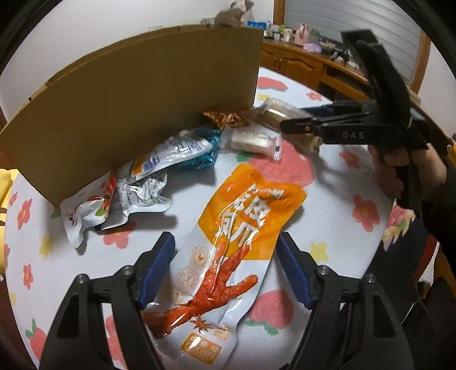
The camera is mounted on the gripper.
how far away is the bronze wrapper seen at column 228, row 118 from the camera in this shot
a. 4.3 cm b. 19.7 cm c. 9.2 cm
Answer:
b
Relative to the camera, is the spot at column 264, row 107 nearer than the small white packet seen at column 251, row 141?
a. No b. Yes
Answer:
a
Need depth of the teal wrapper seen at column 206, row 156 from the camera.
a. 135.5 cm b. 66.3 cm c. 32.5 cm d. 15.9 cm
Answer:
d
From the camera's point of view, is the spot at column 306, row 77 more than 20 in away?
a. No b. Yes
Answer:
b
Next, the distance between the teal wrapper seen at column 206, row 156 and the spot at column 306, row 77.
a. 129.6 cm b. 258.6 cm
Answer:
a
